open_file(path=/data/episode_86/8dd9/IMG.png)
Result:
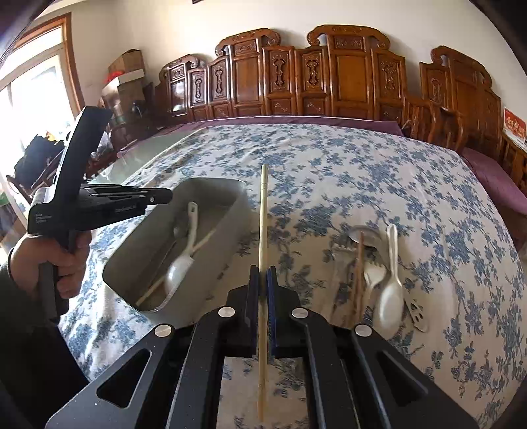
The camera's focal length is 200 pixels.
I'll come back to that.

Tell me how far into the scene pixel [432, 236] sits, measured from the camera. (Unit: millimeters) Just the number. 215
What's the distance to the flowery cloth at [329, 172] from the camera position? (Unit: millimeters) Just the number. 365
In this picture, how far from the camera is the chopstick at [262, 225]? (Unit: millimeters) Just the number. 145
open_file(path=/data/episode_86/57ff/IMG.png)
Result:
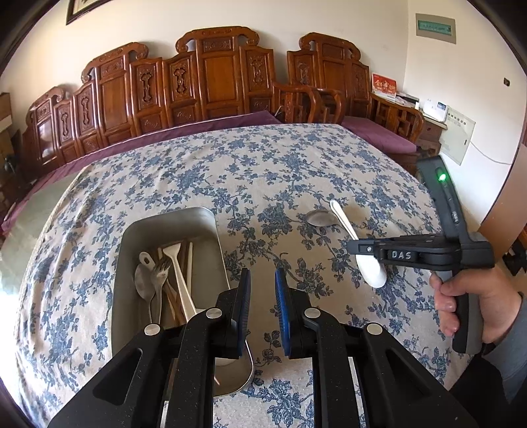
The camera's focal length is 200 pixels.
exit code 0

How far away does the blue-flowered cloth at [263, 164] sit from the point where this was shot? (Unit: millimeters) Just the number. 432
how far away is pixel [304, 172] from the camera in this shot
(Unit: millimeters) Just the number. 404
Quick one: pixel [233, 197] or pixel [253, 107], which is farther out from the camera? pixel [253, 107]
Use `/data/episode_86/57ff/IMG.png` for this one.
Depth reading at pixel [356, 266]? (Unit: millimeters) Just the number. 245
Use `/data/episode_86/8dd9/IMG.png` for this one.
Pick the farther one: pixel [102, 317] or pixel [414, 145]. pixel [414, 145]
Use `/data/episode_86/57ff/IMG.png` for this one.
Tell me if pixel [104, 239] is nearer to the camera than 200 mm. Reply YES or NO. NO.
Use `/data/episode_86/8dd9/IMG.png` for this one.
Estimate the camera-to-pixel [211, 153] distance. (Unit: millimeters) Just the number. 523
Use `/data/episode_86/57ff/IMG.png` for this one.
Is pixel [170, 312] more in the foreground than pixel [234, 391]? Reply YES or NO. NO.
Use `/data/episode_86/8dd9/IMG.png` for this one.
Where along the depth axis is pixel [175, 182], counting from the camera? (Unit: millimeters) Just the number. 434
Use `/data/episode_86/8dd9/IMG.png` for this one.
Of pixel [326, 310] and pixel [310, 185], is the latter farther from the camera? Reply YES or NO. YES.
